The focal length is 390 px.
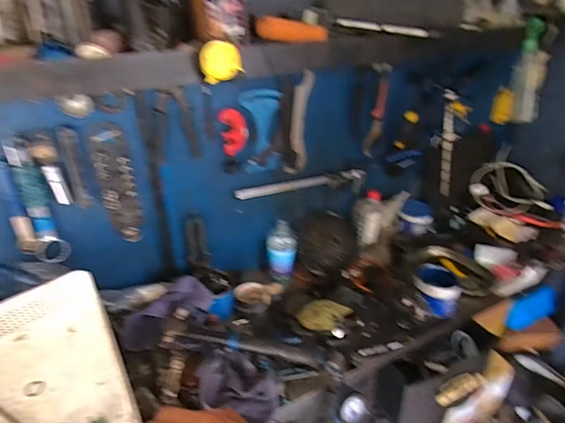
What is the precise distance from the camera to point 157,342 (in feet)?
2.573

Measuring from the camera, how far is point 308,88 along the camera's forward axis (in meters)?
0.966

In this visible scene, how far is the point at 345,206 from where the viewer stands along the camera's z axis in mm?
1138

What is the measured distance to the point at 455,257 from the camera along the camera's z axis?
1140 millimetres

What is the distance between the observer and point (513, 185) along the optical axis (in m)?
1.304

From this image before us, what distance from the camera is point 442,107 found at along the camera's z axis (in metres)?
1.152

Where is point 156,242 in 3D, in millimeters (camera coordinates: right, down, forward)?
(-300, 75, 921)

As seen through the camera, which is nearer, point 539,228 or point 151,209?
point 151,209

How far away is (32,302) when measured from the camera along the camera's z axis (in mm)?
715

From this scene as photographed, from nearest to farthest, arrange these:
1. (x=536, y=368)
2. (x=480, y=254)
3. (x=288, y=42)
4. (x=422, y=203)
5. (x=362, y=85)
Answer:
(x=288, y=42) < (x=362, y=85) < (x=480, y=254) < (x=422, y=203) < (x=536, y=368)

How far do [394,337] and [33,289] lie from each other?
0.755 metres

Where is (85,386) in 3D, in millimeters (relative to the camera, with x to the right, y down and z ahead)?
(-337, 300, 661)

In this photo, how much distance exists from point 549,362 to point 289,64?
1501 millimetres

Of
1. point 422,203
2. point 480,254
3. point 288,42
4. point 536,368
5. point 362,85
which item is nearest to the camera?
point 288,42

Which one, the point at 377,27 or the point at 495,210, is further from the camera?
the point at 495,210

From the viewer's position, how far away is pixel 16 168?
0.712 m

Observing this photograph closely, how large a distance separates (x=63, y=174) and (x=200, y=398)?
1.648 ft

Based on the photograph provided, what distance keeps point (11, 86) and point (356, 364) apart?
769 mm

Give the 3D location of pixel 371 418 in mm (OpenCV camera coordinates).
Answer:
(218, 507, 944)

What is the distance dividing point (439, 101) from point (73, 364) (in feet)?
3.639

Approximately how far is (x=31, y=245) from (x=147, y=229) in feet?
0.747

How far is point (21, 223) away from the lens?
754mm
